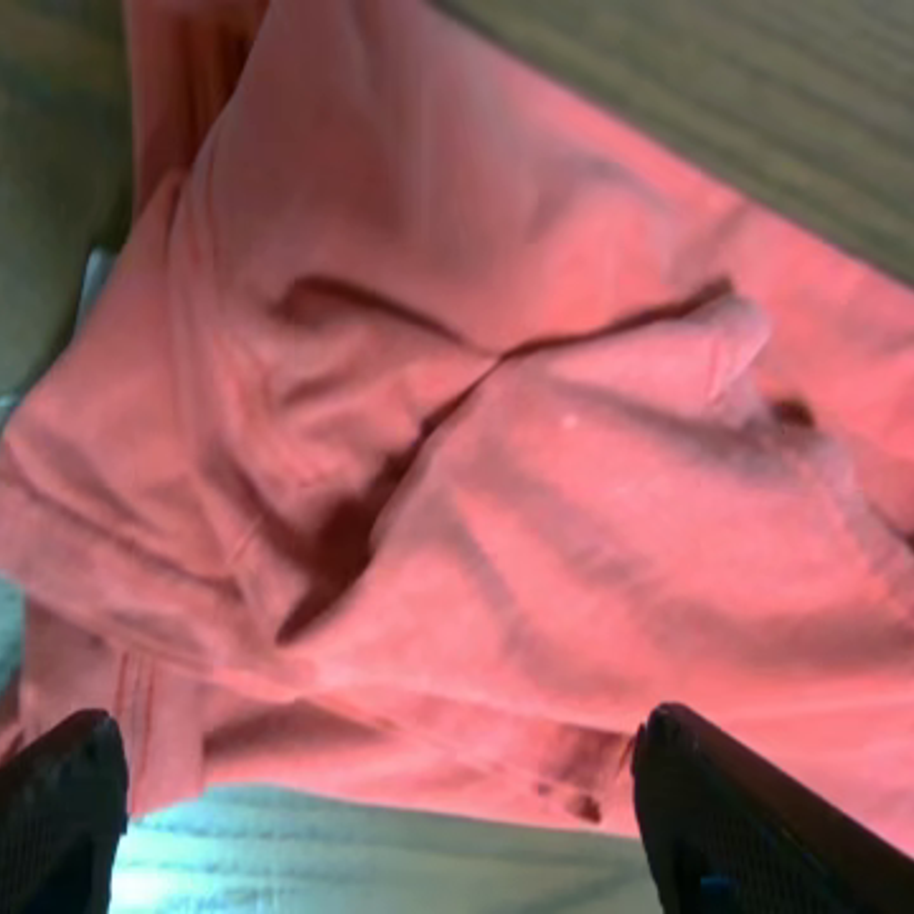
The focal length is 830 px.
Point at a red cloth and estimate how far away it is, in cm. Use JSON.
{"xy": [496, 458], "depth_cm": 19.8}
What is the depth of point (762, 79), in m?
0.239
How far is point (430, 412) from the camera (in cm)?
19.5
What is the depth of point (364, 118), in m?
0.164
